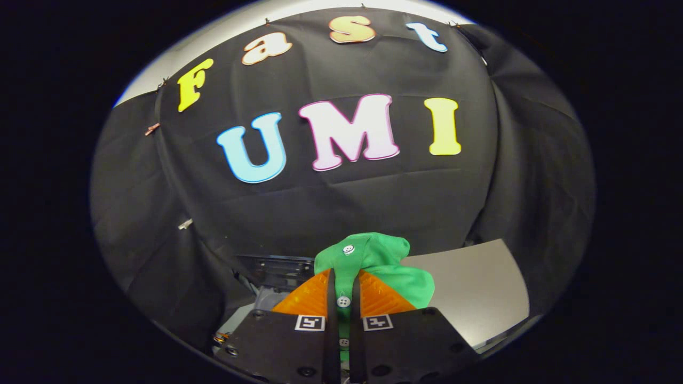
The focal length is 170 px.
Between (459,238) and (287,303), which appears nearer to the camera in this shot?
(287,303)

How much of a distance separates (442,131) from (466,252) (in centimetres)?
57.5

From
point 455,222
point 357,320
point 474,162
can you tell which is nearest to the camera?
point 357,320

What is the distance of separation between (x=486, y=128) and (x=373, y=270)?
0.92 metres

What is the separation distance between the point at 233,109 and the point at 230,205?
21.93 inches

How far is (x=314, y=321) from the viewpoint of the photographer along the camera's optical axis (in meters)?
0.06

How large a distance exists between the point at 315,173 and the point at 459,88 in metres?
0.81

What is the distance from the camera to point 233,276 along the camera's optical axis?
3.334 feet

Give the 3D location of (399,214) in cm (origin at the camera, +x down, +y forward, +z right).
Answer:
(8.3, 81.3, 25.6)

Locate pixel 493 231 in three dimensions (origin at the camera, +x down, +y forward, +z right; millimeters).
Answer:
(206, 700, 824)

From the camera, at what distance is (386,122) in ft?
2.03

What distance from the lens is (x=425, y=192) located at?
757 millimetres

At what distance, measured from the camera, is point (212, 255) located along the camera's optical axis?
903 millimetres

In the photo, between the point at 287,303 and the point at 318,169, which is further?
the point at 318,169

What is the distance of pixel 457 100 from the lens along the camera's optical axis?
21.08 inches

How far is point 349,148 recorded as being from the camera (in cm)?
66.8

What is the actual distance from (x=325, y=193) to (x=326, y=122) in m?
0.34

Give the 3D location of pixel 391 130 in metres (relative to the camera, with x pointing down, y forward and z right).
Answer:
(-0.312, 0.634, 0.180)

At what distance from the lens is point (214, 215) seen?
820mm

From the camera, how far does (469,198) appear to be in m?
0.76

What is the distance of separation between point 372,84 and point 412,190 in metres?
0.56

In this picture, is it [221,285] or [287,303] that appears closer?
[287,303]

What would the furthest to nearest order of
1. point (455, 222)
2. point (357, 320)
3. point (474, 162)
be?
point (455, 222), point (474, 162), point (357, 320)
